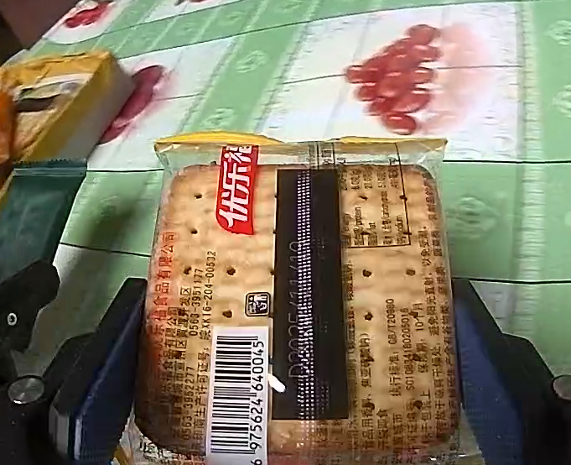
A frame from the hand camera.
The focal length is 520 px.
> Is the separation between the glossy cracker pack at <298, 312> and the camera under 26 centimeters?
yes
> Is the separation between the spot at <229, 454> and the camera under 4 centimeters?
no
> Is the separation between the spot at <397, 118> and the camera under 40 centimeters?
yes
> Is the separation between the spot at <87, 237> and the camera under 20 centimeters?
no
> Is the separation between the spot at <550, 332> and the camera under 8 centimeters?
no
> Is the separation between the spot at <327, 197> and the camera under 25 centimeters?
yes
